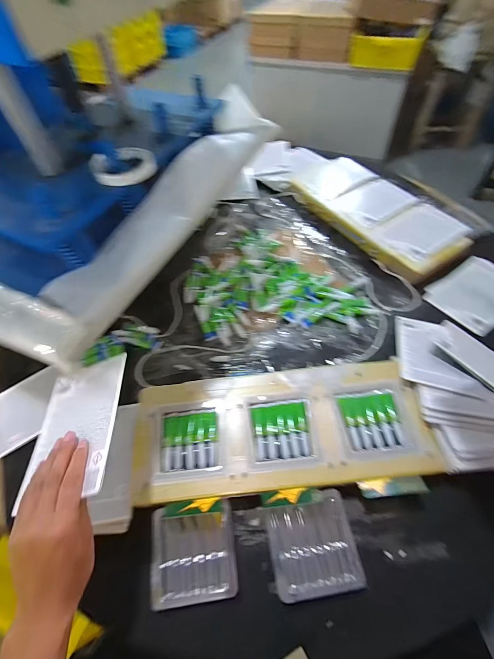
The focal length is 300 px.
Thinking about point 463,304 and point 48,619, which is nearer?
point 48,619

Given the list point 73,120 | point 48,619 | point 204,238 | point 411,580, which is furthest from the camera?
point 204,238

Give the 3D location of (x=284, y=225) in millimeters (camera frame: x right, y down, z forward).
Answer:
(92, -259, 750)

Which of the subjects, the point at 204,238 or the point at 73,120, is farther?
the point at 204,238

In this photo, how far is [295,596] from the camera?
0.358 meters

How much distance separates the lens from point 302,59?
2005 millimetres

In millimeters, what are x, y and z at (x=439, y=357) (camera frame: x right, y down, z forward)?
(307, 44, 480)

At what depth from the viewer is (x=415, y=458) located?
0.412m

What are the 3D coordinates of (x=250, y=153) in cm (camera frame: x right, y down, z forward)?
(0.8, -41.4, 71.0)

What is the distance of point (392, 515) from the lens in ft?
1.334

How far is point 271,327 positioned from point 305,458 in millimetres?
245

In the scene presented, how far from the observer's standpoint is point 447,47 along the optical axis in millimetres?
1936

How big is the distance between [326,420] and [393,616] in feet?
0.789

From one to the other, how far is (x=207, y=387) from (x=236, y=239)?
379mm

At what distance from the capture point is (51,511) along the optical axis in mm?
278

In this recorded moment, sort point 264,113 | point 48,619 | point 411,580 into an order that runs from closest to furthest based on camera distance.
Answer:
point 48,619, point 411,580, point 264,113

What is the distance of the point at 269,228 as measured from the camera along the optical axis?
740mm

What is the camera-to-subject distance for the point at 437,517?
403 mm

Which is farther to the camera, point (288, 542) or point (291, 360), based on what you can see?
point (291, 360)

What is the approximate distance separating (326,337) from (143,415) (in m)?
0.347

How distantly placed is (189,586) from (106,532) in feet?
0.411

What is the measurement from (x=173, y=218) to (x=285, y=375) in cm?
33.2

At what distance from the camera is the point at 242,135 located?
65.0 cm
